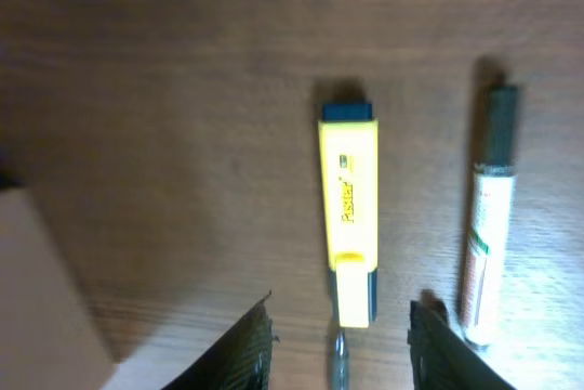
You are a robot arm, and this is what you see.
### Along the direction of approach, how far does the yellow highlighter @ (348, 125) lie ahead of the tips?
7.9 centimetres

### How far does the black cap @ (502, 103) sit from the gripper fingertips?
11.0 centimetres

### According to the camera on the gripper, do we move up or down to point at the yellow highlighter @ (348, 125)?
Up

